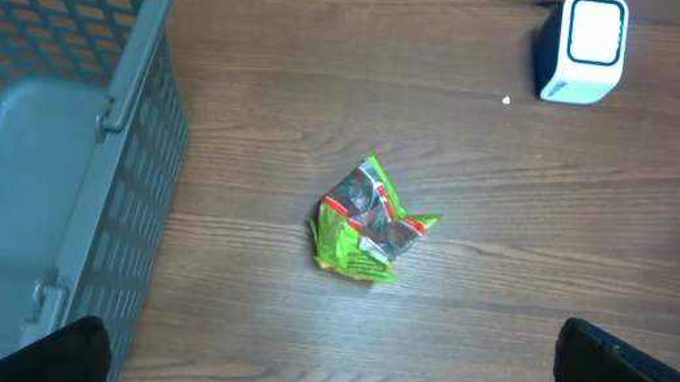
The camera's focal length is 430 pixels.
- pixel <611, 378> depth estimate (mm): 73
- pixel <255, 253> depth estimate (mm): 504
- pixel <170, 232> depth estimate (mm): 499
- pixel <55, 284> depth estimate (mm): 214
